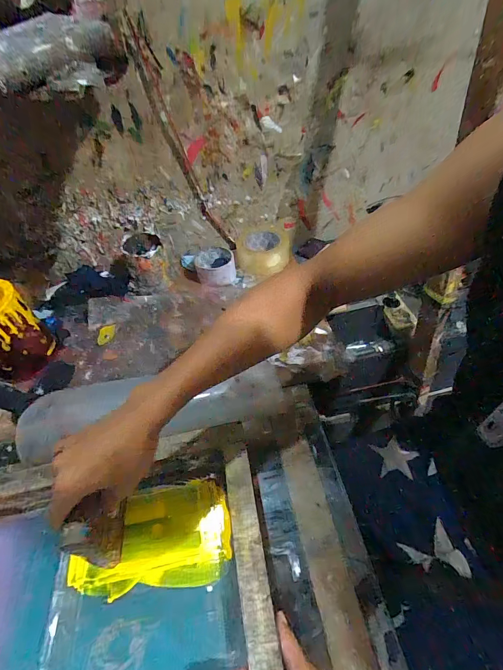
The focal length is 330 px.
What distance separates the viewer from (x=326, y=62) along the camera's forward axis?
0.55 m

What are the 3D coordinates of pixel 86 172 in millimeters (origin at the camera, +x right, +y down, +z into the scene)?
(-309, -303, 609)

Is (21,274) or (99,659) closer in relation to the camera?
(99,659)

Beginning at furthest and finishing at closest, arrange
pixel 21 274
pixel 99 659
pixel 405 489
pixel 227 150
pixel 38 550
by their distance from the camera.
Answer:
pixel 21 274
pixel 227 150
pixel 405 489
pixel 38 550
pixel 99 659

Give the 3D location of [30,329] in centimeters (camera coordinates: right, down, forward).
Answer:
(-36.6, -1.0, 54.2)

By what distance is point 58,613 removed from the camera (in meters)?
0.33

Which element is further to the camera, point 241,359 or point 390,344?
point 390,344

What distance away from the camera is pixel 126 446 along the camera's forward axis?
11.74 inches

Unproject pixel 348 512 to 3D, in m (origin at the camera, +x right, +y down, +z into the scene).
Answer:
(0.133, 0.242, 0.444)

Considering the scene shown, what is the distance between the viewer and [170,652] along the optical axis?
31.4cm

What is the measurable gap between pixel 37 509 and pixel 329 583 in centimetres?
36.1

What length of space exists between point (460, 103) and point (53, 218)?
827mm

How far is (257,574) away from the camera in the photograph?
31.9 centimetres

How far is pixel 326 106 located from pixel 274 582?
730 millimetres

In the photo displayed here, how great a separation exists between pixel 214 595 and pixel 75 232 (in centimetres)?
68.7

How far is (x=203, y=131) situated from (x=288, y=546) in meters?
0.67

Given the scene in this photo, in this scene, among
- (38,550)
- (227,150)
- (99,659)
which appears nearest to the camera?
(99,659)

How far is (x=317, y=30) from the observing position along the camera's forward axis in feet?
1.62

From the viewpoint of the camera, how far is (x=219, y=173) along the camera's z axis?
676mm

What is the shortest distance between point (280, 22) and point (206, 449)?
0.61 meters

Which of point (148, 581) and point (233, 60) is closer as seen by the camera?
point (148, 581)

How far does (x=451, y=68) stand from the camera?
0.57m

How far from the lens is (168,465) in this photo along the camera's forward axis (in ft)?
1.34
